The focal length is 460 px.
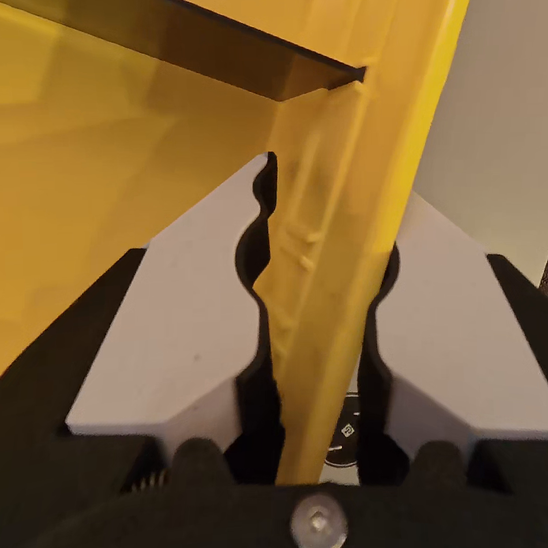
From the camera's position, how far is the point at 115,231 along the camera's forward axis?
179 millimetres

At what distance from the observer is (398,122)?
9.1 centimetres

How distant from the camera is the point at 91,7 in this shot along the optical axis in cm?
12.4

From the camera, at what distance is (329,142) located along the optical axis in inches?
4.72

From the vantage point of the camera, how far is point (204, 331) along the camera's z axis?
80 mm

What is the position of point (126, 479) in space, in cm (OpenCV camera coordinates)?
(-1.7, 2.4, 6.4)

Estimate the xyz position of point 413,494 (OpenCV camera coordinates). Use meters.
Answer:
(0.016, 0.024, 0.055)

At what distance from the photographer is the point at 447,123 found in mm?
193

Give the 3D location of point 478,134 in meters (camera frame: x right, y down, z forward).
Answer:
(0.094, -0.065, 0.196)

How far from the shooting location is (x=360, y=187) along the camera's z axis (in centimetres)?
10.1

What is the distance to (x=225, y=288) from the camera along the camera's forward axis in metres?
0.09

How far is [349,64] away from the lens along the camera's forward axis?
0.12 meters
